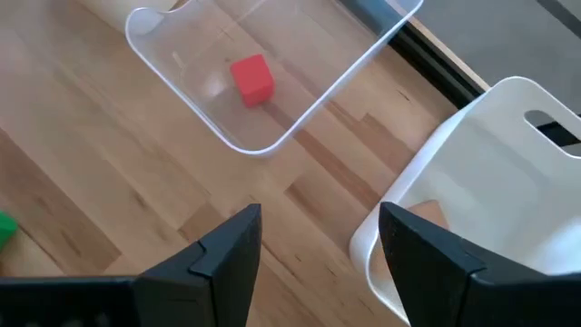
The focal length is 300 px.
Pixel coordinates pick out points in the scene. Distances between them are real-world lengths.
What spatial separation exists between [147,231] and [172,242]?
24 millimetres

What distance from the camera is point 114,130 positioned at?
0.889 feet

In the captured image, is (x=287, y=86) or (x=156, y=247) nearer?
(x=156, y=247)

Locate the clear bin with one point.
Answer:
(271, 100)

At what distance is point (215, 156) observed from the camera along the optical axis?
10.83 inches

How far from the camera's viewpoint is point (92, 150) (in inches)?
10.49

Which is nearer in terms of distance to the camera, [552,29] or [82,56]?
[82,56]

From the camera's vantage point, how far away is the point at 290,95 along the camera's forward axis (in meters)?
0.290

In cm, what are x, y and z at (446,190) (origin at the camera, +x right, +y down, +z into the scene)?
(14.6, 2.5, 28.3)

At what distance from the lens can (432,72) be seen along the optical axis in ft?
0.968

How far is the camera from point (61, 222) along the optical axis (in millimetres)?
255

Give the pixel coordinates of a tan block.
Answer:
(428,213)

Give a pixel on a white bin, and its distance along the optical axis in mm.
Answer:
(490, 183), 286 mm

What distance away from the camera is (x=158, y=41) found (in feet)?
0.945

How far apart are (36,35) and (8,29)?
0.025 metres

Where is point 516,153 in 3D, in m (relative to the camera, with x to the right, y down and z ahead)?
(0.214, -0.011, 0.281)

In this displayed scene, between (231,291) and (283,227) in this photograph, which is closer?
(231,291)

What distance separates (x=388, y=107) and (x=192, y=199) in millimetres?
209

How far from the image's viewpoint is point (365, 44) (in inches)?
11.98

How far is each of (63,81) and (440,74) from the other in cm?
36.4

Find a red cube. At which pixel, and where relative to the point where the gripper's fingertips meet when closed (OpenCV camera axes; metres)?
(251,78), offset (-0.049, -0.093, 0.144)
